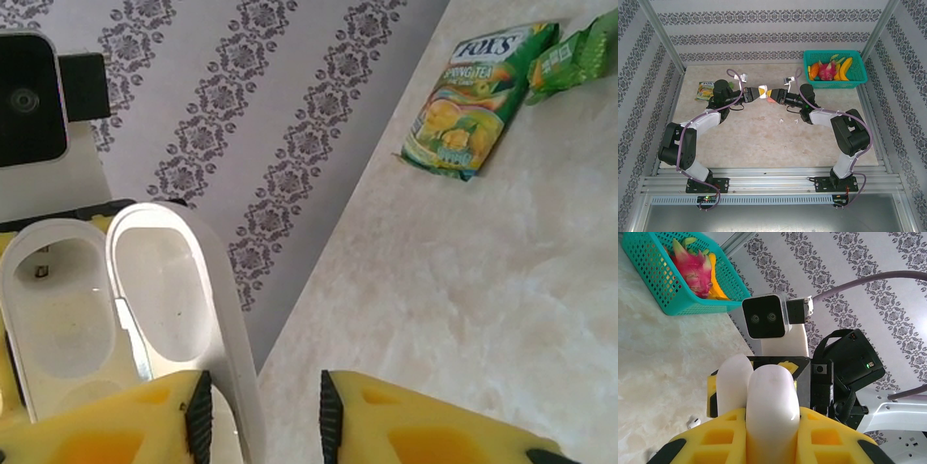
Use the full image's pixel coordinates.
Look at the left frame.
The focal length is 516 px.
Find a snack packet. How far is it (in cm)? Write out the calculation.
Position in the image: (473, 98)
Edges: (434, 172), (516, 26)
Span in pixels = √((516 - 434)² + (172 - 26)²) = 167 px
Physical span ≈ 14.7 cm
Depth = focal length × physical span / span in pixels = 516 × 14.7 / 167 = 45.4 cm
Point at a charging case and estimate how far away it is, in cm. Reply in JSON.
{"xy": [160, 287], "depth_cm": 10.1}
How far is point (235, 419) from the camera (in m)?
0.09
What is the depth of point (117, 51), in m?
0.65
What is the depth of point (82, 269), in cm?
11.4
